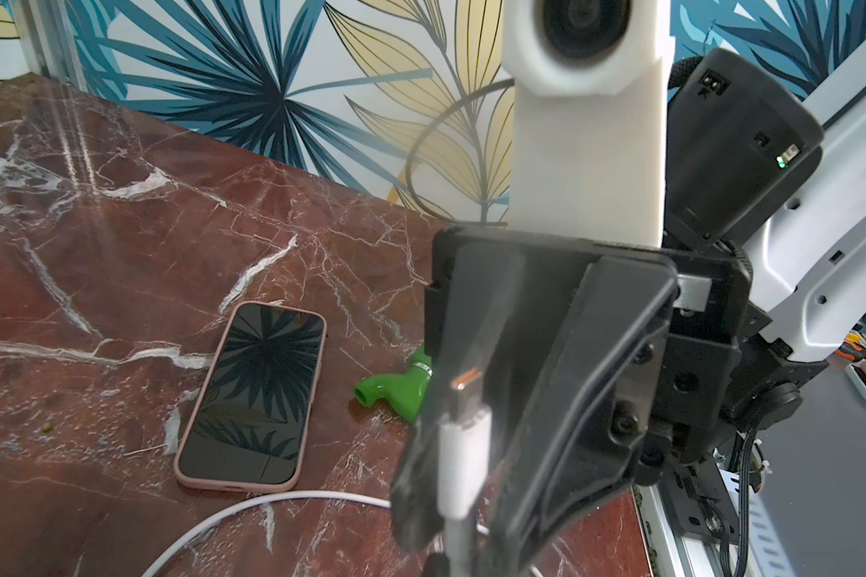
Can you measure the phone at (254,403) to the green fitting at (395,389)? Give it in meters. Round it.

About 0.10 m, straight-line.

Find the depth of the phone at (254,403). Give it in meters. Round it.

I'd estimate 0.30 m.

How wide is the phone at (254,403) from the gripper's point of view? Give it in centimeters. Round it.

7 cm

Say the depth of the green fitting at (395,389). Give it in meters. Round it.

Approximately 0.34 m.

